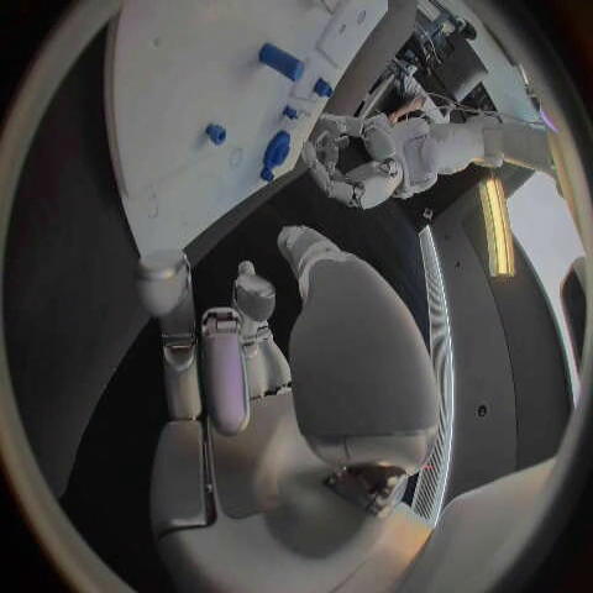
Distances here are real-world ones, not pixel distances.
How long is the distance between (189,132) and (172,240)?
0.111m

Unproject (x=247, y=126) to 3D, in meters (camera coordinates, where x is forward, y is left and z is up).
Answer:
(0.153, 0.053, 0.160)

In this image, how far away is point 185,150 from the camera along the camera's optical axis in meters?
0.100

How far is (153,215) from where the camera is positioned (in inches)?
4.57

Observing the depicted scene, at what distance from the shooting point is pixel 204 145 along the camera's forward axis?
11.4cm

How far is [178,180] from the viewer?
0.389ft

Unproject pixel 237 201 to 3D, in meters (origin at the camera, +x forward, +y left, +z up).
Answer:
(0.266, 0.096, 0.134)

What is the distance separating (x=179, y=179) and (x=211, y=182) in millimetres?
55

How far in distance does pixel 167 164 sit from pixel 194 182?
0.168ft

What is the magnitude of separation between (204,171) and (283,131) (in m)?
0.156

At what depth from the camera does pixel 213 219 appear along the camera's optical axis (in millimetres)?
228

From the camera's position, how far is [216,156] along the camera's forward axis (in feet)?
0.476

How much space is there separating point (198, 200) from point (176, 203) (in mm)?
38

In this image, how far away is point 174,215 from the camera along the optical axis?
0.145 m

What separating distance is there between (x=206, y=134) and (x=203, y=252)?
7.92 inches

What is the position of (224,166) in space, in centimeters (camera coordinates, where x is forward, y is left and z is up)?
(16.9, 8.3, 12.7)

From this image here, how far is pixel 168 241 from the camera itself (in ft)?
0.526

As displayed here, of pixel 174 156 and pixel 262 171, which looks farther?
pixel 262 171

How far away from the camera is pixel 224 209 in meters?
0.240
